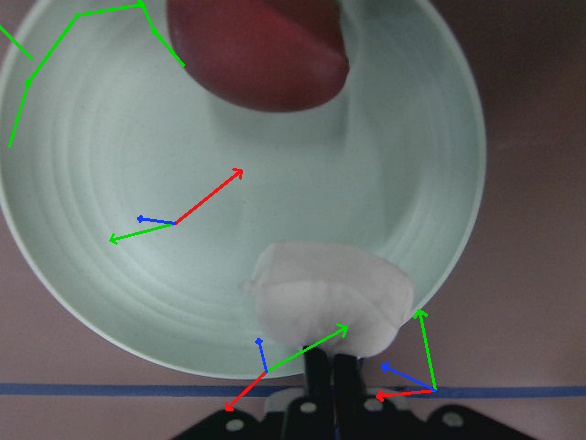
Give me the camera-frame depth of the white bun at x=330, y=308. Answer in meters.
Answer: 0.155 m
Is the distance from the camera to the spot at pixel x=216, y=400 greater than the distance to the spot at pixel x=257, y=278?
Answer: yep
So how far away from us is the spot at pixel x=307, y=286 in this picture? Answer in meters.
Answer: 0.156 m
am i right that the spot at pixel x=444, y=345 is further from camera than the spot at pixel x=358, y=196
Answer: yep
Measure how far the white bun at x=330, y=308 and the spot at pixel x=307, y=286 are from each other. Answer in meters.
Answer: 0.011 m
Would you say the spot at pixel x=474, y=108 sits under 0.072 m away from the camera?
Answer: nope
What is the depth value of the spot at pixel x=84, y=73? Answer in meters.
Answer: 0.165 m
